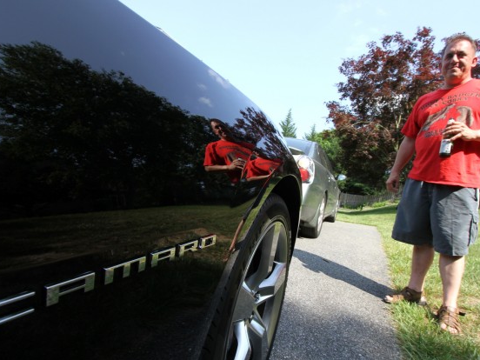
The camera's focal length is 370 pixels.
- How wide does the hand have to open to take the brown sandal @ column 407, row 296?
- Roughly 0.3 feet.
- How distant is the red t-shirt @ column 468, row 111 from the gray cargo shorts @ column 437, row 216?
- Roughly 2.1 feet.
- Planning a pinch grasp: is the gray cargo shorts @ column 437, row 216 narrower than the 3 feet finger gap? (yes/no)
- Yes.
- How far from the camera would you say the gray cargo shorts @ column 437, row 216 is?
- Roughly 7.5 feet.
